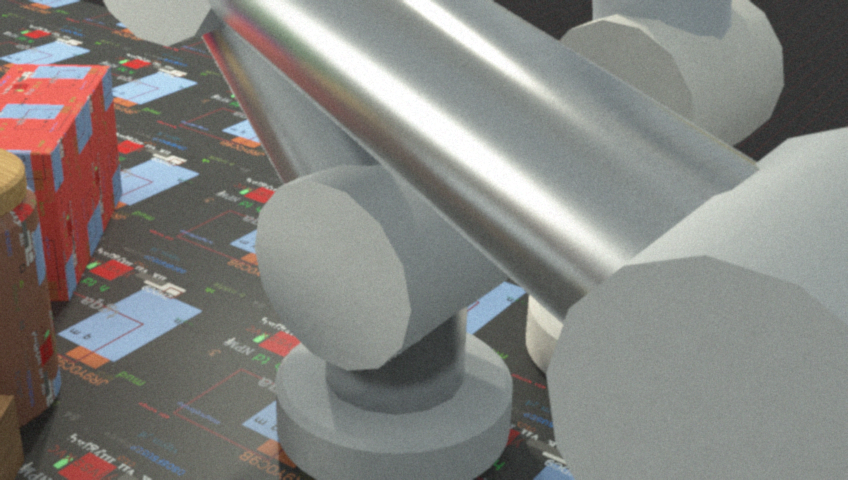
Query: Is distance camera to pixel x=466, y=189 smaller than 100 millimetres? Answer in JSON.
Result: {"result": false}
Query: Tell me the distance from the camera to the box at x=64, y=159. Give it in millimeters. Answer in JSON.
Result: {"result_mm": 719}
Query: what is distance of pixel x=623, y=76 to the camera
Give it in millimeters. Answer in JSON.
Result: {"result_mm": 580}
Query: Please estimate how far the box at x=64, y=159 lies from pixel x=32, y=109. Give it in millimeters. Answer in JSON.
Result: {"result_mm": 57}
